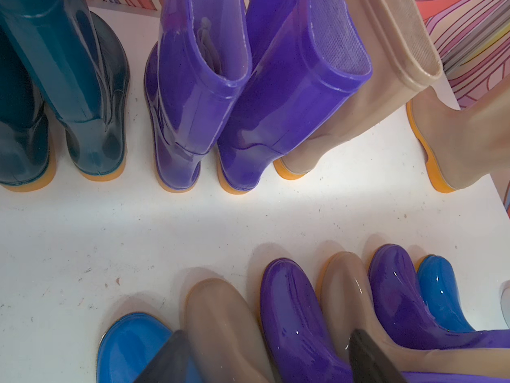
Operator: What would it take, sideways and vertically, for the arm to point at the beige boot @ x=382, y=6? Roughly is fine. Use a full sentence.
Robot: You point straight at the beige boot @ x=382, y=6 after moving 97 mm right and 114 mm up.
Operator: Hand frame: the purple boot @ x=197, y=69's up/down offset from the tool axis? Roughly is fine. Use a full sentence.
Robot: In the wrist camera image, the vertical offset of the purple boot @ x=197, y=69 from the gripper's pointing line is 76 mm up.
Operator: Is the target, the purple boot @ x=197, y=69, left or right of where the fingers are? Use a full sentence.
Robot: For alignment with the purple boot @ x=197, y=69, the direction of travel is left.
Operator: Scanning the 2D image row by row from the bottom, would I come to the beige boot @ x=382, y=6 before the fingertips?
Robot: No.
